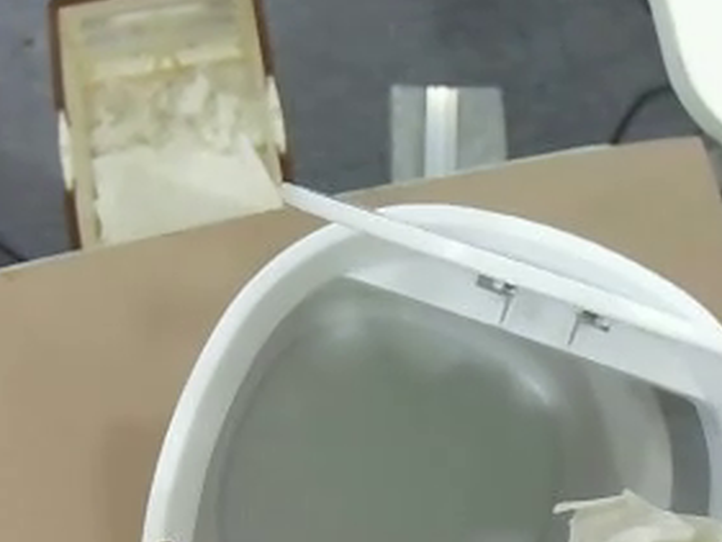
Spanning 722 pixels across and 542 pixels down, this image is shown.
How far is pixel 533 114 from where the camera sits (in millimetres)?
1276

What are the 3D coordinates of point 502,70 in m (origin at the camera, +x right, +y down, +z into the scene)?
(0.195, -0.283, 1.283)

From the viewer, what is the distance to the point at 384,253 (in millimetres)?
191

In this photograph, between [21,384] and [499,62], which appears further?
[499,62]

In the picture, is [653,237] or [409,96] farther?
[409,96]

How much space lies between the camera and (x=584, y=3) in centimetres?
131.7

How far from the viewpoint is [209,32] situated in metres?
1.115

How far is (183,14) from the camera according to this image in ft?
3.563

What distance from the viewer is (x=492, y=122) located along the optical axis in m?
1.259

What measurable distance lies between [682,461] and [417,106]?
1.060 m

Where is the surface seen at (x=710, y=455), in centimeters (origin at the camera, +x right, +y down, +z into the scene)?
(8.1, 4.3, 20.5)

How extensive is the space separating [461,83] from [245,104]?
12.40 inches

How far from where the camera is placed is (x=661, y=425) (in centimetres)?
23.9

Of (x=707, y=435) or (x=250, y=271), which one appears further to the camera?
(x=250, y=271)

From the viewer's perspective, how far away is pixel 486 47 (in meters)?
1.288

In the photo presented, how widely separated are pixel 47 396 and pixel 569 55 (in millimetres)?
1129

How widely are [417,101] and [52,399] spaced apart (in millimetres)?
1001
